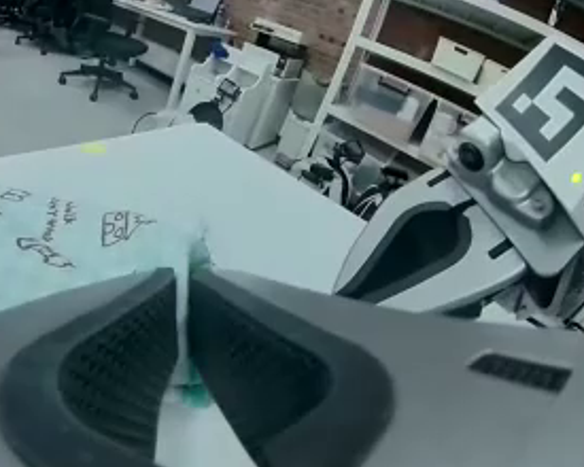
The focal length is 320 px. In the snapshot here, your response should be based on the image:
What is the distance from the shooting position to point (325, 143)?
6.212 ft

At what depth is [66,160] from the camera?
0.850 feet

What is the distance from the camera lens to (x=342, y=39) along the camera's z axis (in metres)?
2.20

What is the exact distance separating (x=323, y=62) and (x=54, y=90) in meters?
2.11

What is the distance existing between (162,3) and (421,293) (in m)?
3.34

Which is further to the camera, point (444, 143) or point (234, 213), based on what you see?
point (444, 143)

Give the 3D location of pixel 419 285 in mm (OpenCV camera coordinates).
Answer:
(69, 30, 188)

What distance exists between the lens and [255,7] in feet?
7.40

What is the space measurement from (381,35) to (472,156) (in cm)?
235.7

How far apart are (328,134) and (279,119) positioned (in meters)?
0.62

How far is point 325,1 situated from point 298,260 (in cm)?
250.4

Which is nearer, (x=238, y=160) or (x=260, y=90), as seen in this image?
(x=238, y=160)

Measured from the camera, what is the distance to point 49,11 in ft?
6.29

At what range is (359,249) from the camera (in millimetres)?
222

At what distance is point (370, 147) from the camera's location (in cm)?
194.4

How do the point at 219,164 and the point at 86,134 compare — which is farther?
the point at 86,134

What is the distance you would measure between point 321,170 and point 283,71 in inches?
33.36

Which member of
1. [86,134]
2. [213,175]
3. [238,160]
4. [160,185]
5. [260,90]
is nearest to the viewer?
[160,185]

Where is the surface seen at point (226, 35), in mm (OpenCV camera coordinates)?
(-468, -1630, 2297)

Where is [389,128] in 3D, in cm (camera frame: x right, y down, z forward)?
(54.0, -52.5, 171.9)

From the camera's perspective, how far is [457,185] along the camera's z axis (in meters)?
0.21

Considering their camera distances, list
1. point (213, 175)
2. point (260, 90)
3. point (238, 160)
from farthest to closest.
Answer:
1. point (260, 90)
2. point (238, 160)
3. point (213, 175)

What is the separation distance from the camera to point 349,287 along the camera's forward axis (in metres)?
0.21
